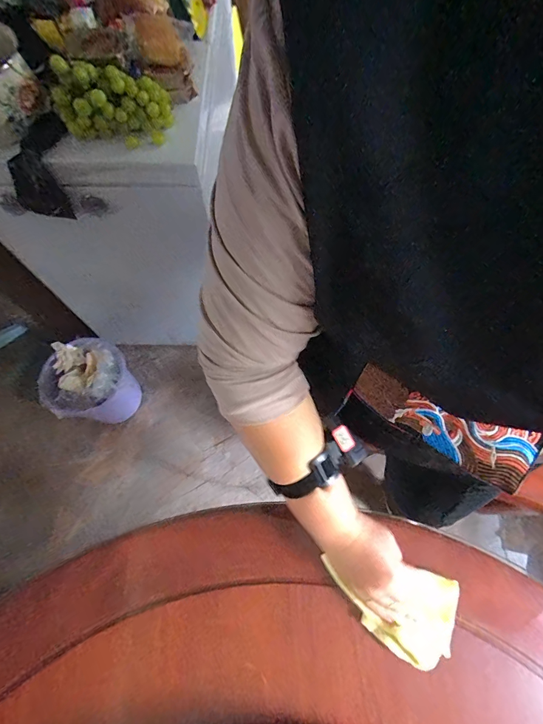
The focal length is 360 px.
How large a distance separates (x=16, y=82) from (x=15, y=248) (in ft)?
1.43

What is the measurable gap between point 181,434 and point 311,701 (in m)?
0.94

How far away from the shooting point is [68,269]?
0.95 metres

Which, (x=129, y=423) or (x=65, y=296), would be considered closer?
(x=65, y=296)

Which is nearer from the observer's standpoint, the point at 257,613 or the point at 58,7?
the point at 257,613

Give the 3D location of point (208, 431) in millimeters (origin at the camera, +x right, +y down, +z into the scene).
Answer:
(-226, 248, 1273)

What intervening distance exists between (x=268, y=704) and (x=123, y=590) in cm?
21.3

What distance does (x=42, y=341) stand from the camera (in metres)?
1.29

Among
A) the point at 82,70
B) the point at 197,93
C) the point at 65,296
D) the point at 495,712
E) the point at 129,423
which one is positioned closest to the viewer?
the point at 495,712

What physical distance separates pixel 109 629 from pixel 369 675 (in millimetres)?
310

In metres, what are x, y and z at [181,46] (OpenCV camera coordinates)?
(-0.168, -0.592, 0.670)

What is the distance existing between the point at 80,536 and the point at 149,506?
0.23 m

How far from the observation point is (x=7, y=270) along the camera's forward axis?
0.99 metres

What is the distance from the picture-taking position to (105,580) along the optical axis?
0.44 metres

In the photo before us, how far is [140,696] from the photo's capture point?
412 mm

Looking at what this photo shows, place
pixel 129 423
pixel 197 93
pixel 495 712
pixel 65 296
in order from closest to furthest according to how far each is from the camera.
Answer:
pixel 495 712 < pixel 197 93 < pixel 65 296 < pixel 129 423

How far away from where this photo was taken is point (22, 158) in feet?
2.13

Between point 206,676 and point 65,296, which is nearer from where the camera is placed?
point 206,676

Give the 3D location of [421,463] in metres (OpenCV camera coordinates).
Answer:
(0.187, 0.126, 0.444)

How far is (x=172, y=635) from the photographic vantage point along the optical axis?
16.92 inches

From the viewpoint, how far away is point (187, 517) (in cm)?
47.8

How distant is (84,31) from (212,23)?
340 millimetres

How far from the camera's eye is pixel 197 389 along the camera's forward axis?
1315 mm
